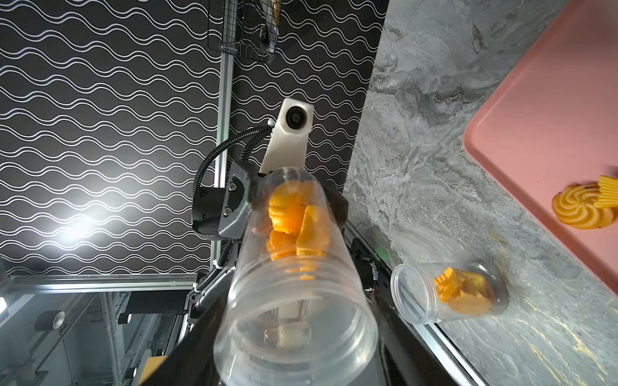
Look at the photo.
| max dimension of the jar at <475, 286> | 14.0 centimeters |
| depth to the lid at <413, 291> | 26.2 centimeters |
